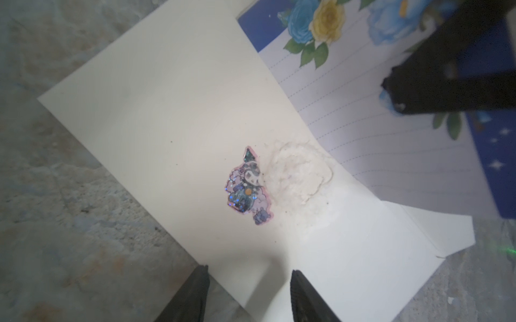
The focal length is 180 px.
Q: Seen from the camera, to align the gripper with the letter, should I move the gripper right or left?
A: Right.
Q: If the robot grabbed at the view's centre and missed the letter, on which side of the letter did that attempt land, left or right?
A: Left.
